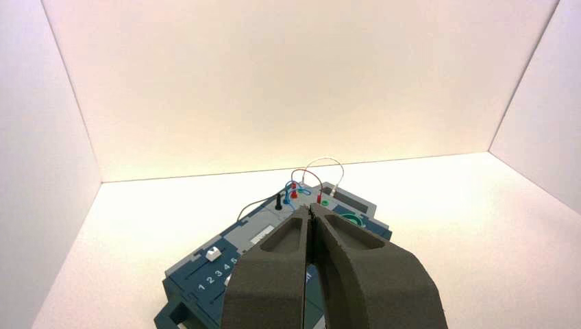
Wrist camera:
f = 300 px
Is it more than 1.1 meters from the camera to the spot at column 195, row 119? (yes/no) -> No.
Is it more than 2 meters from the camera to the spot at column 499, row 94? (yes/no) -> No.
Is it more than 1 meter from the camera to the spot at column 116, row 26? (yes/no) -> No.
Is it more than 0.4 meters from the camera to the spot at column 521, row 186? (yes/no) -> Yes.
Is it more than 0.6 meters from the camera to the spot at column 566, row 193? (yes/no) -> Yes.
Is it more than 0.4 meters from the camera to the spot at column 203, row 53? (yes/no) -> Yes.
